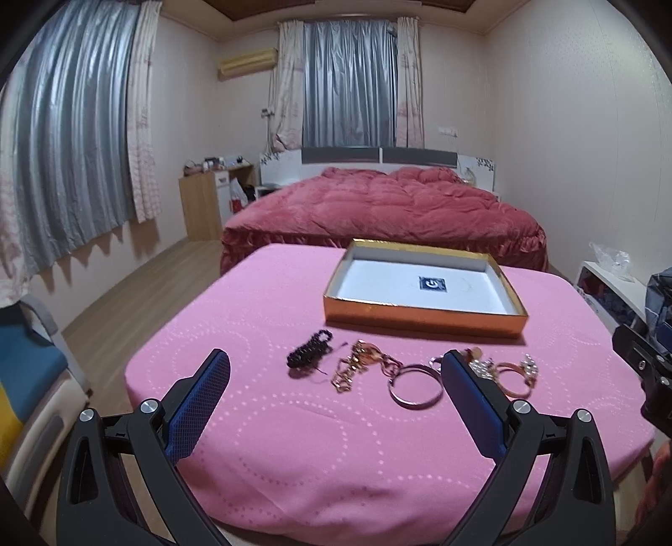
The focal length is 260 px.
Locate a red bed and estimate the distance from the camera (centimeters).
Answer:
(378, 210), 114.6 centimeters

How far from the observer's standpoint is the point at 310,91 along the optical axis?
94.87 inches

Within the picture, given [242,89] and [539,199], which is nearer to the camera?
[539,199]

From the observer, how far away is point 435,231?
1.068 meters

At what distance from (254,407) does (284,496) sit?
0.332 feet

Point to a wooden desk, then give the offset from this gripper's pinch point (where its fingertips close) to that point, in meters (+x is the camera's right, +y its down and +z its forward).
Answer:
[206,202], offset (-1.311, -0.845, 2.186)

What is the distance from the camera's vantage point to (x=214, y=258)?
6.902 ft

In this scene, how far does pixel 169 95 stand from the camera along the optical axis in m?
1.710

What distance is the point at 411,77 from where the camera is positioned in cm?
214.5

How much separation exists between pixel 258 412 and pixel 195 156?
10.137ft

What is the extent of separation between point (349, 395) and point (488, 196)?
5.353 feet

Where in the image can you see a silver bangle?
(416, 387)

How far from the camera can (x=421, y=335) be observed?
32.5 centimetres

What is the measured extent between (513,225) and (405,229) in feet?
1.895

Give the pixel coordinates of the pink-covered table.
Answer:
(261, 303)

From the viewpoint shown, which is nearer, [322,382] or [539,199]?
[322,382]

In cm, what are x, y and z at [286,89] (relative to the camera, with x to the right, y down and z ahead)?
(-55.8, -221.3, 233.3)

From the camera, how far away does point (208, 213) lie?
2373mm

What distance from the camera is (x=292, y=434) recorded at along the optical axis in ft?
0.673

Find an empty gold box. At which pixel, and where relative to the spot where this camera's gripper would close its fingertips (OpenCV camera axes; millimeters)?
[424,321], offset (118, 18, 192)

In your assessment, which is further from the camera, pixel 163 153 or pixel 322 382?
pixel 163 153

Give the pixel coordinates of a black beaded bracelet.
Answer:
(309,355)

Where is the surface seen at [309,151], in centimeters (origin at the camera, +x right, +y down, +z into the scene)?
(-29.6, -149.4, 269.3)
